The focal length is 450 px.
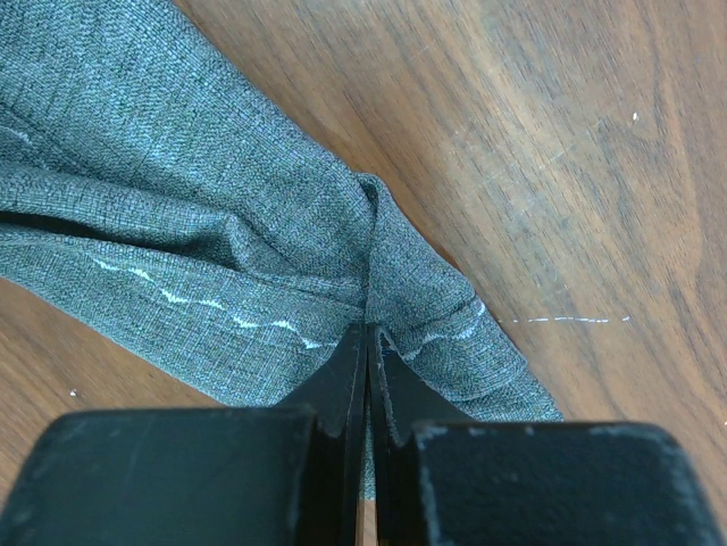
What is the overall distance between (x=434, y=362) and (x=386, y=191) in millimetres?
57

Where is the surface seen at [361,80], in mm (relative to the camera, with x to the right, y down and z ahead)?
(-3, -58, 128)

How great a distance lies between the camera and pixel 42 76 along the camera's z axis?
0.125 m

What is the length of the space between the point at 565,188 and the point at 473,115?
0.119ft

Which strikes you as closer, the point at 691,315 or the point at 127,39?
the point at 127,39

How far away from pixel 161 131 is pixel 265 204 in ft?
0.115

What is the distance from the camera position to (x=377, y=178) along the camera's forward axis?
0.133 meters

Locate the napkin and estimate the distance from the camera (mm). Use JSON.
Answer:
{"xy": [170, 228], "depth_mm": 128}

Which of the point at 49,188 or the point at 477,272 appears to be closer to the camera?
the point at 49,188

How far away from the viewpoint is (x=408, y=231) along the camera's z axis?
13.5 cm

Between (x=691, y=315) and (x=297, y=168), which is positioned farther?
(x=691, y=315)

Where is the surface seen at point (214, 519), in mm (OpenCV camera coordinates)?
(-10, 16, 29)

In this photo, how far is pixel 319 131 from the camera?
13.5cm

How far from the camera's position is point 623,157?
132 millimetres

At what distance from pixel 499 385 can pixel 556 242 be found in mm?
49

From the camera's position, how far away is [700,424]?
0.167 m

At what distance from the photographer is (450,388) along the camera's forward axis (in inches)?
5.77

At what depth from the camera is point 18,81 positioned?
0.126 metres
